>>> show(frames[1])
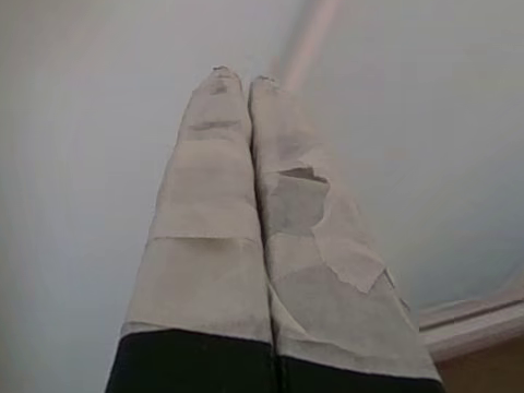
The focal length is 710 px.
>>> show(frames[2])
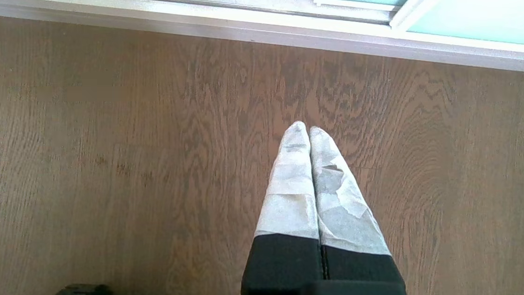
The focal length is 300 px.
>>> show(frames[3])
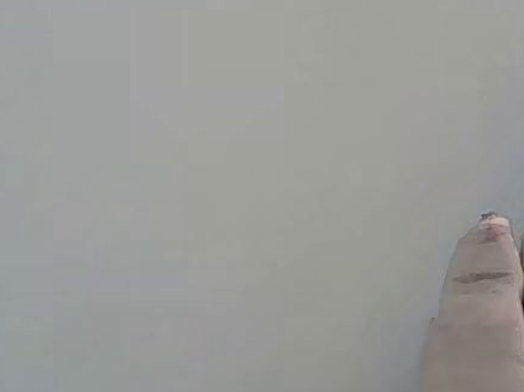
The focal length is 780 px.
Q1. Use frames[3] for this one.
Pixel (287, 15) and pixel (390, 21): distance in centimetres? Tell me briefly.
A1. Taking depth into account, pixel (287, 15) and pixel (390, 21) are 11.0 centimeters apart.

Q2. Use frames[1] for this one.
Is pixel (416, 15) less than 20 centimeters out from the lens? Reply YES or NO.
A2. NO

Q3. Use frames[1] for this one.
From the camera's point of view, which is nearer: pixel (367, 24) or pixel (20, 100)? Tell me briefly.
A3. Between pixel (367, 24) and pixel (20, 100), the one more in the foreground is pixel (20, 100).

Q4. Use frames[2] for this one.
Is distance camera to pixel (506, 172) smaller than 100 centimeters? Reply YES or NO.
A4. YES

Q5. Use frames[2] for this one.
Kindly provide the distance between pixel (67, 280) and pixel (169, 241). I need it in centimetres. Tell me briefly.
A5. The vector from pixel (67, 280) to pixel (169, 241) has a length of 21.0 centimeters.

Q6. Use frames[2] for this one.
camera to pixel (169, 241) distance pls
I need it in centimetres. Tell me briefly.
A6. Looking through the camera, pixel (169, 241) is about 59.2 centimeters away.

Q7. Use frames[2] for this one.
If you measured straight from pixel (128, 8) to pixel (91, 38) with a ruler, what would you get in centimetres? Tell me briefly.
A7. Going straight from pixel (128, 8) to pixel (91, 38) covers 13.2 centimeters.

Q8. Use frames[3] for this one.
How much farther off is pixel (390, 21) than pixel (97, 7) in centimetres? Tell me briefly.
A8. Behind pixel (97, 7), at a greater camera distance, sits pixel (390, 21), by 17.5 centimeters.

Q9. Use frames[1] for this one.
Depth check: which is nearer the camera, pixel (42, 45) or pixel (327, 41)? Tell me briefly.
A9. Depth-wise, of pixel (42, 45) and pixel (327, 41), the nearer is pixel (42, 45).

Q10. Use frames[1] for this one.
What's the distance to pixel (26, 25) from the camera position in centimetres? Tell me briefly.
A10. From the lens, pixel (26, 25) is about 34.6 centimeters away.

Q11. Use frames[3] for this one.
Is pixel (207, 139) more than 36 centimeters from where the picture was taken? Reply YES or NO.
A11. YES

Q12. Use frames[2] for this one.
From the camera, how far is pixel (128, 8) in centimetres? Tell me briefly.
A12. Relative to the camera, pixel (128, 8) sits at a depth of 52.5 centimeters.

